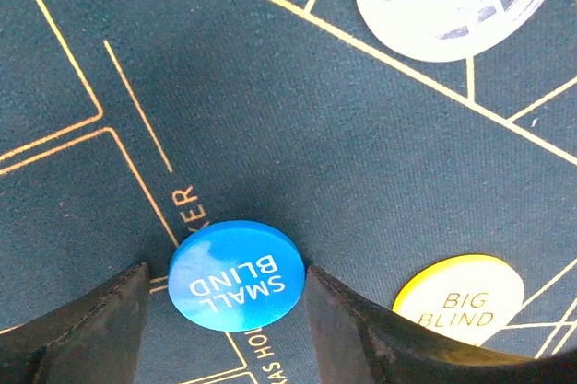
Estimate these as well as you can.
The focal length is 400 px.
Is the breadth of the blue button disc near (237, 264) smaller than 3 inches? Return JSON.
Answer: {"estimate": true}
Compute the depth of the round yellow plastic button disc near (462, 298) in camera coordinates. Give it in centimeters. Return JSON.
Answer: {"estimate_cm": 16}
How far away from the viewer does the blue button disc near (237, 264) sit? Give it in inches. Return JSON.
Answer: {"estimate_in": 5}
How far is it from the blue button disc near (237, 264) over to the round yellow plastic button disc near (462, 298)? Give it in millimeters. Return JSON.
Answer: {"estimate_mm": 93}
